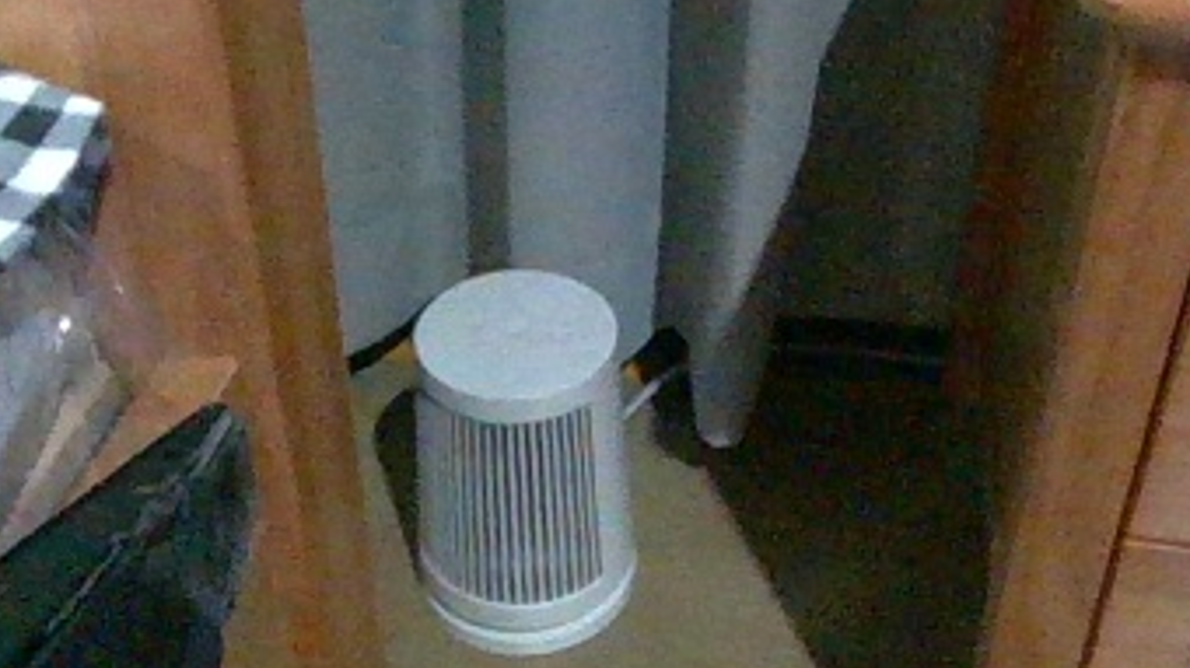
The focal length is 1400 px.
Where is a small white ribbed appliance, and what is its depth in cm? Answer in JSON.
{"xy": [526, 557], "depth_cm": 80.8}
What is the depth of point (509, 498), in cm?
78.5
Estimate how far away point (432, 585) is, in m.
0.856
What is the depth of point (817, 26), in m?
0.796
